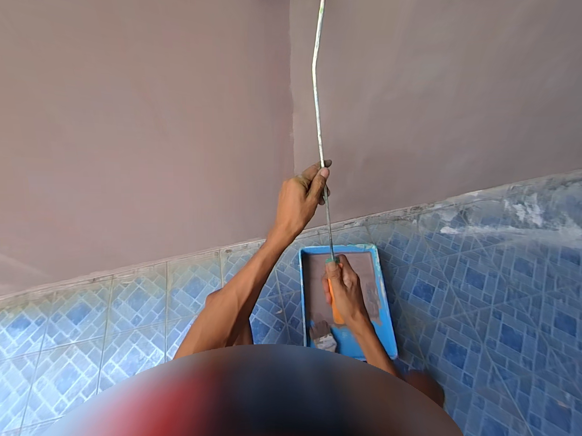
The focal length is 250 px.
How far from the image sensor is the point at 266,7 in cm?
37.7

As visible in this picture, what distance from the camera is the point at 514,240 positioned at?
1.005m

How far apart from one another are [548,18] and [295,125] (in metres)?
0.520

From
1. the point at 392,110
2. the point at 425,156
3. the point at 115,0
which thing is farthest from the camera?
the point at 425,156

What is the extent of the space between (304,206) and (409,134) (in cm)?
46.2

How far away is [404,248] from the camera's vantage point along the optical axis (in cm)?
98.1

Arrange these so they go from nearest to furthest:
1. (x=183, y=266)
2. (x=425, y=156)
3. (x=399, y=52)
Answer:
(x=399, y=52)
(x=425, y=156)
(x=183, y=266)

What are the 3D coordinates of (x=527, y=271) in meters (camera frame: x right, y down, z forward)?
(0.898, 0.203, 0.945)

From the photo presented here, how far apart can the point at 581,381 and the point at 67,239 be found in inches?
64.00

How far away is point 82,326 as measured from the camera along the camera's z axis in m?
0.869

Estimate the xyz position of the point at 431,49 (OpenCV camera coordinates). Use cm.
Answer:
(27.5, -33.1, 49.0)

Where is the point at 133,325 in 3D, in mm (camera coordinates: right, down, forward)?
(-548, 371, 865)

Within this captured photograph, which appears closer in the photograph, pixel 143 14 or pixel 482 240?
pixel 143 14

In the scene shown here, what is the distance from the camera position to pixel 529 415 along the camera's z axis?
0.739 meters

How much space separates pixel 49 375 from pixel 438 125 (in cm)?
139.4

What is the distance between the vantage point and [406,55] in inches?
19.01

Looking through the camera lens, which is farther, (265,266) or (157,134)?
(157,134)

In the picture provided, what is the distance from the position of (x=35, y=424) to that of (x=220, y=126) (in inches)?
40.53

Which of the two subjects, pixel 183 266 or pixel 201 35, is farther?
pixel 183 266

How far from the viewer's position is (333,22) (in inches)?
16.24

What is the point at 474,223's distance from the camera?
104.1 centimetres

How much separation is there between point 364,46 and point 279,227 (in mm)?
366

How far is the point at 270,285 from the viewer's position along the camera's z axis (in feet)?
3.010
